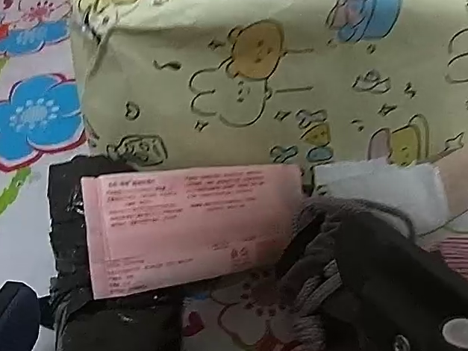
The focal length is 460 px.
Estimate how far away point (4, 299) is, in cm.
9.8
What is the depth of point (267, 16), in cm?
14.3
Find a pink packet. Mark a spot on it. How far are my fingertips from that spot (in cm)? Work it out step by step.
Where the fingertips would meet: pixel (212, 278), depth ≈ 13.1 cm
Pink packet: pixel (165, 228), depth ≈ 15.0 cm
Ahead = object depth - fingertip depth = 15.0 - 13.1 = 1.9 cm
Right of the fingertips ≈ -1.6 cm
Down from the fingertips ≈ -1.2 cm
Distance = √(ahead² + right² + down²) = √(1.9² + (-1.6)² + (-1.2)²) = 2.8 cm
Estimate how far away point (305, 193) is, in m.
0.20
